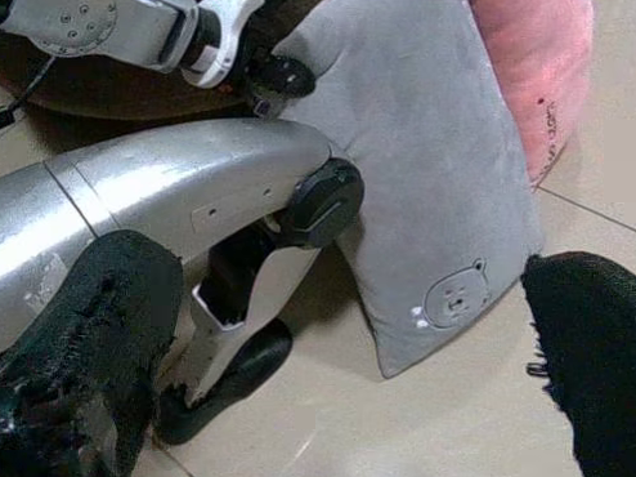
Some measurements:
range to the surface at [350, 351] ... 66.0 centimeters
the surface at [187, 196] distance from lens ... 33.9 centimeters
the surface at [261, 294] depth value ... 52.8 centimeters
less depth (the surface at [505, 101] vs the surface at [610, 471]) ... the surface at [610, 471]
lens-to-surface at [437, 411] distance ... 61.7 centimeters
